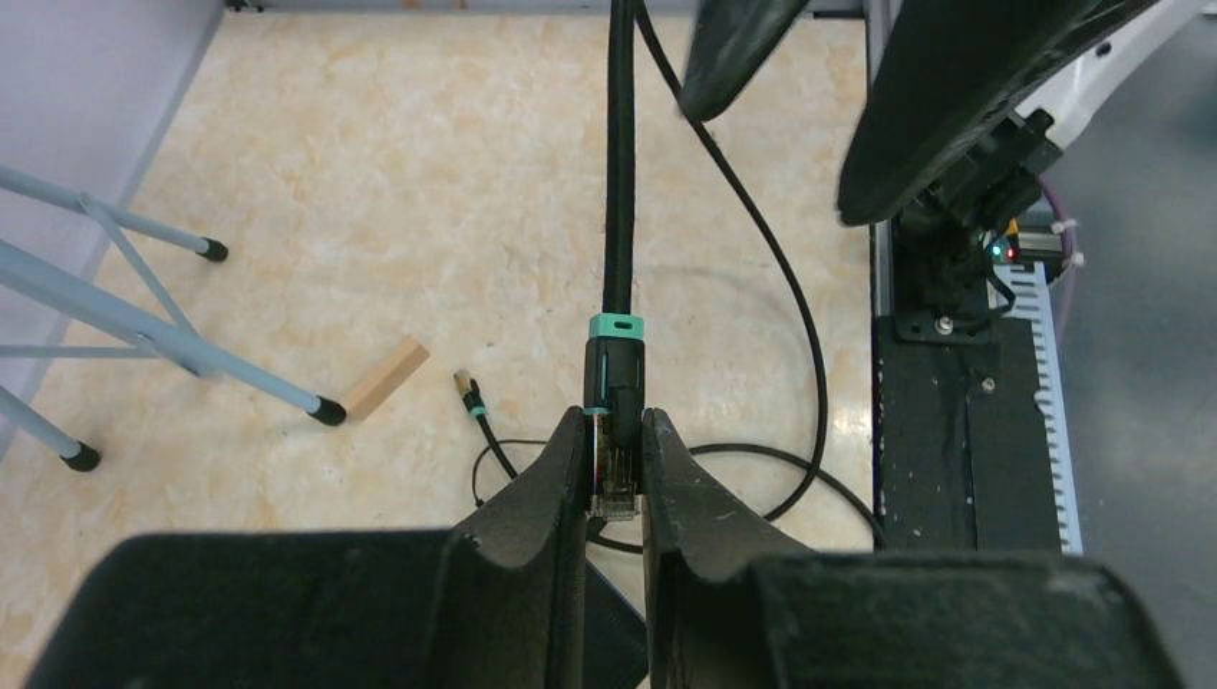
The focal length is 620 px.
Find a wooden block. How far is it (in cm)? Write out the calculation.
Pixel: (399, 365)
Endpoints: (347, 413), (420, 345)
Size in the image = sqrt((420 - 347)^2 + (413 - 345)^2) = 100 px
Physical size ≈ 7.5 cm
Depth = focal length * physical size / size in the image = 620 * 7.5 / 100 = 46.5 cm
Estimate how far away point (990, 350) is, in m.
0.462
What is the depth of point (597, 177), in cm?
56.6
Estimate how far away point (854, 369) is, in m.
0.475
